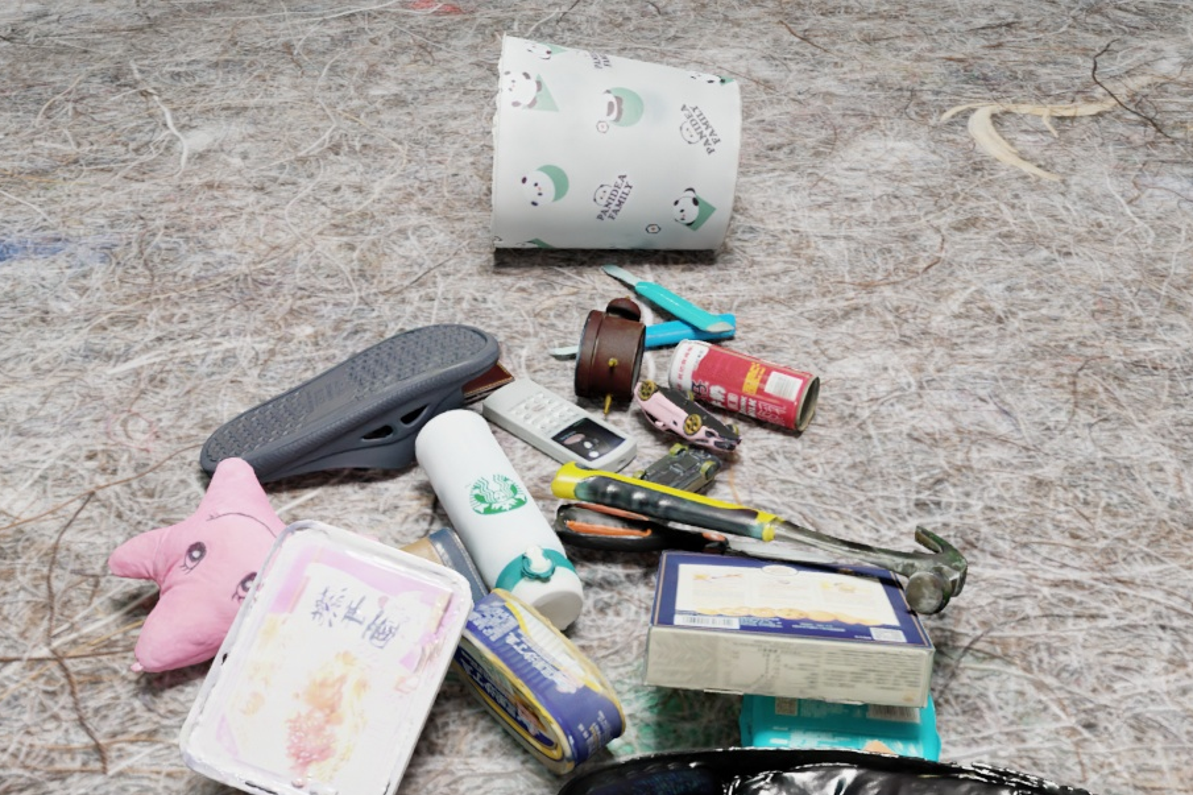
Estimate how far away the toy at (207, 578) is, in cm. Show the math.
Edges: (135, 646), (284, 523)
Physical span across the line of sight ≈ 14.0 cm
Span in the image = √((284 - 135)² + (646 - 523)²) = 193 px
Focal length ≈ 1210 px
Depth = focal length · physical span / span in the image = 1210 · 14.0 / 193 = 87.8 cm
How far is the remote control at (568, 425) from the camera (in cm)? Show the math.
Edges: (496, 389), (624, 467)
Physical span across the line of sight ≈ 13.4 cm
Span in the image = √((624 - 496)² + (467 - 389)²) = 150 px
Depth = focal length · physical span / span in the image = 1210 · 13.4 / 150 = 108.1 cm
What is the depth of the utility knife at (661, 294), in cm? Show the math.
Edges: (602, 269), (735, 326)
Physical span across the line of sight ≈ 15.0 cm
Span in the image = √((735 - 602)² + (326 - 269)²) = 145 px
Depth = focal length · physical span / span in the image = 1210 · 15.0 / 145 = 125.2 cm
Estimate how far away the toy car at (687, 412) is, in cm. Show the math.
Edges: (634, 394), (740, 442)
Physical span across the line of sight ≈ 10.3 cm
Span in the image = √((740 - 634)² + (442 - 394)²) = 116 px
Depth = focal length · physical span / span in the image = 1210 · 10.3 / 116 = 107.4 cm
